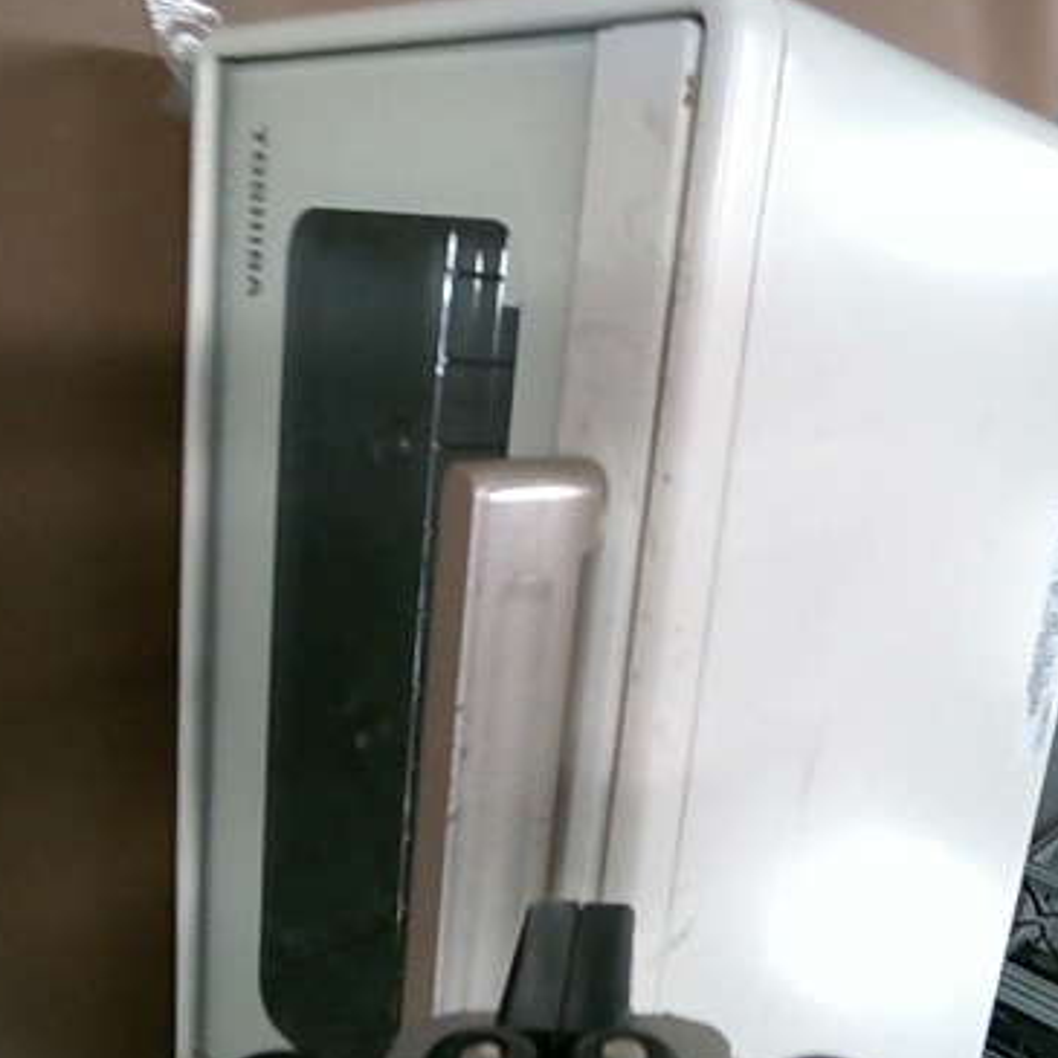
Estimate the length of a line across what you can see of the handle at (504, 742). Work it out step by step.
True span ≈ 2.6 cm
Edge pixels: (420, 732), (561, 749)
Apparent span = √((561 − 420)² + (749 − 732)²) = 142 px
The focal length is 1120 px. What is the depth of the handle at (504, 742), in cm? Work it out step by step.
Depth = focal length × true span / apparent span = 1120 × 2.6 / 142 = 20.5 cm
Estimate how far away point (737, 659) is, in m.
0.214
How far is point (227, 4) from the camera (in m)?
0.320
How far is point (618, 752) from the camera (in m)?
0.204
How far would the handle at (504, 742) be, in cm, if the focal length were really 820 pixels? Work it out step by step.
Depth = focal length × true span / apparent span = 820 × 2.6 / 142 = 15.0 cm
